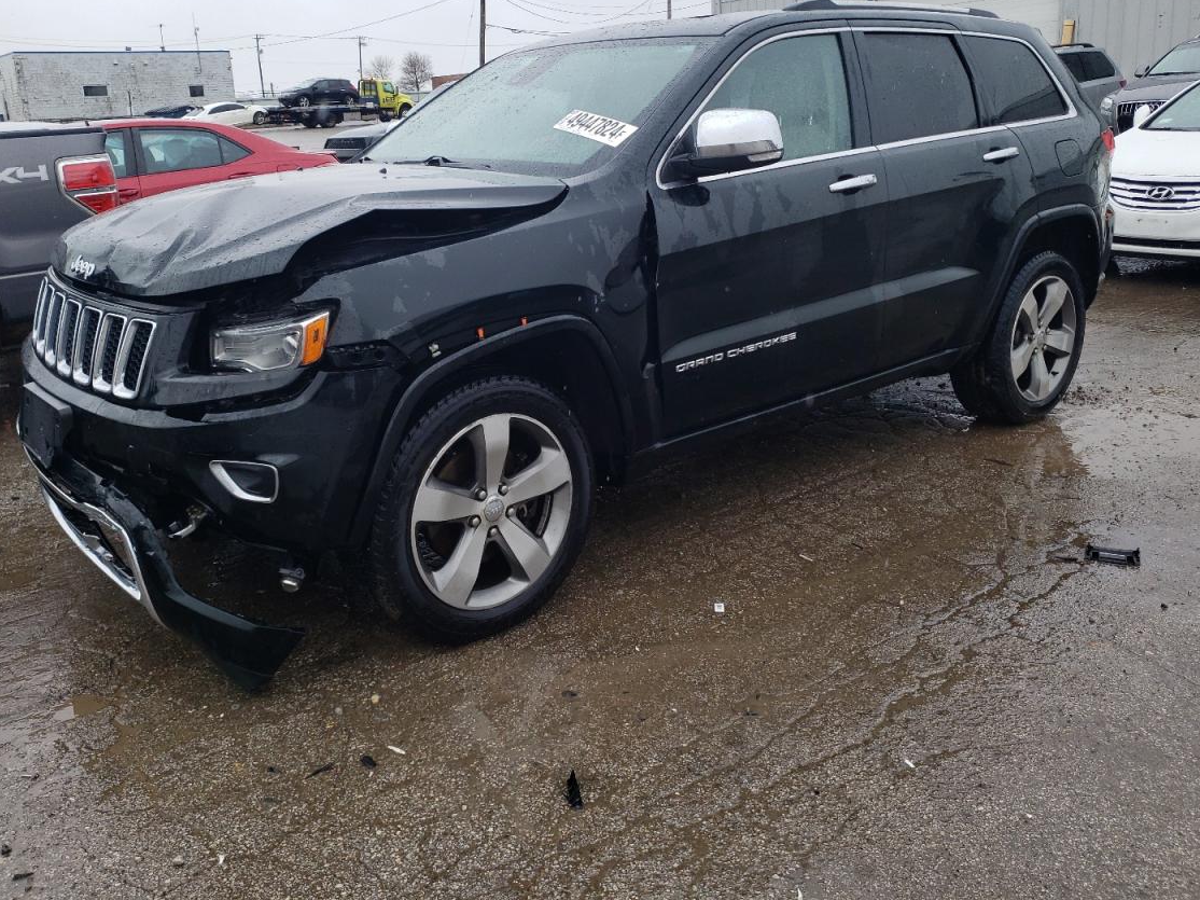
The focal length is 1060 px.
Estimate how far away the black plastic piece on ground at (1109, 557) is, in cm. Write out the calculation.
Endpoints: (1084, 553), (1140, 558)
True size ≈ 20.3 cm
Apparent size = √((1140 − 1084)² + (558 − 553)²) = 56 px
Distance = focal length × true size ÷ apparent size = 1060 × 20.3 ÷ 56 = 384.2 cm
